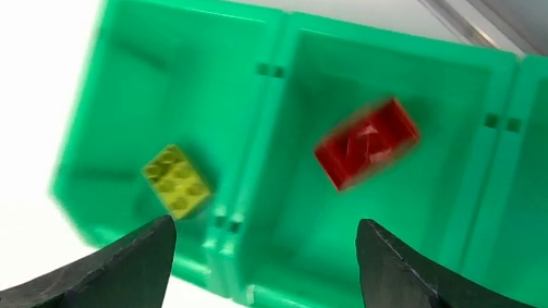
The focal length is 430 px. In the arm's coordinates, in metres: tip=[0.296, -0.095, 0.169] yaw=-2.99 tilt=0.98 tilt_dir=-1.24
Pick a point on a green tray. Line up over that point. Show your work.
Green tray: at (194, 5)
Where the gripper would land: (333, 220)
Gap right in the picture ≈ -0.066 m
Gap up in the picture ≈ 0.125 m
Picture right, in the arm's axes = (cos(yaw), sin(yaw)) = (cos(-2.99), sin(-2.99)) = (-0.989, -0.151)
Picture up, in the arm's axes = (-sin(yaw), cos(yaw)) = (0.151, -0.989)
Move = gap right × picture right + gap up × picture up = -0.066 × (-0.989, -0.151) + 0.125 × (0.151, -0.989) = (0.084, -0.114) m
New position = tip + move = (0.296, -0.095) + (0.084, -0.114) = (0.380, -0.209) m
Distance to move = √(0.084² + (-0.114)²) = 0.142 m
Already lined up (within 0.02 m)? 0.142 ≥ 0.02, so no
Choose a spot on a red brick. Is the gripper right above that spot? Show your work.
Red brick: at (366, 143)
Where the gripper would land: (333, 220)
Gap right in the picture ≈ 0.027 m
Gap up in the picture ≈ 0.046 m
Picture right, in the arm's axes = (cos(yaw), sin(yaw)) = (cos(-2.99), sin(-2.99)) = (-0.989, -0.151)
Picture up, in the arm's axes = (-sin(yaw), cos(yaw)) = (0.151, -0.989)
Move = gap right × picture right + gap up × picture up = 0.027 × (-0.989, -0.151) + 0.046 × (0.151, -0.989) = (-0.020, -0.050) m
New position = tip + move = (0.296, -0.095) + (-0.020, -0.050) = (0.276, -0.145) m
Distance to move = √((-0.020)² + (-0.050)²) = 0.054 m
Lined up (within 0.02 m)? 0.054 ≥ 0.02, so no
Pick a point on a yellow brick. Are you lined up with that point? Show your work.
Yellow brick: at (179, 181)
Where the gripper would land: (333, 220)
Gap right in the picture ≈ -0.107 m
Gap up in the picture ≈ 0.027 m
Picture right, in the arm's axes = (cos(yaw), sin(yaw)) = (cos(-2.99), sin(-2.99)) = (-0.989, -0.151)
Picture up, in the arm's axes = (-sin(yaw), cos(yaw)) = (0.151, -0.989)
Move = gap right × picture right + gap up × picture up = -0.107 × (-0.989, -0.151) + 0.027 × (0.151, -0.989) = (0.110, -0.011) m
New position = tip + move = (0.296, -0.095) + (0.110, -0.011) = (0.406, -0.106) m
Distance to move = √(0.110² + (-0.011)²) = 0.111 m
Lined up (within 0.02 m)? 0.111 ≥ 0.02, so no
